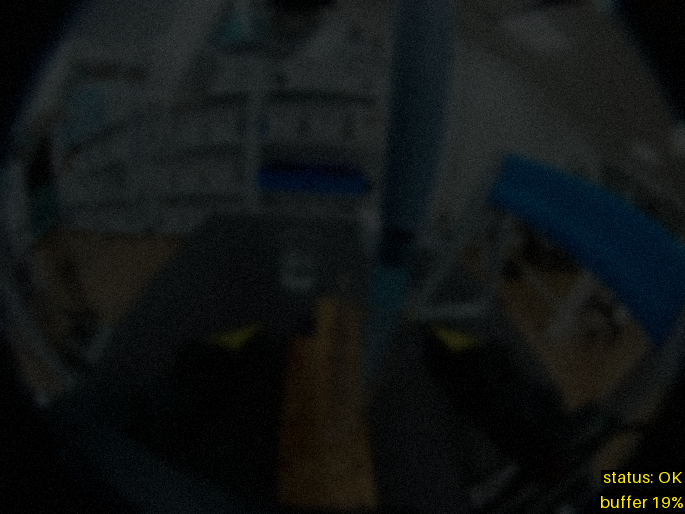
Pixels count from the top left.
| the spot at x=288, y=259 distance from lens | 1.1 ft. |
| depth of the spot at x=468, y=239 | 0.9 ft. |
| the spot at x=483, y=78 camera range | 5.6 ft. |
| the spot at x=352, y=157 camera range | 7.0 ft. |
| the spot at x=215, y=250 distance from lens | 1.4 ft. |
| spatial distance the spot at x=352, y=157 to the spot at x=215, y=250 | 6.5 ft. |
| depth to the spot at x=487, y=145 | 6.9 ft. |
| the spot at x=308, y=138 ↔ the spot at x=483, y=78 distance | 7.3 ft. |
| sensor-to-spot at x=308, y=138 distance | 4.9 ft. |
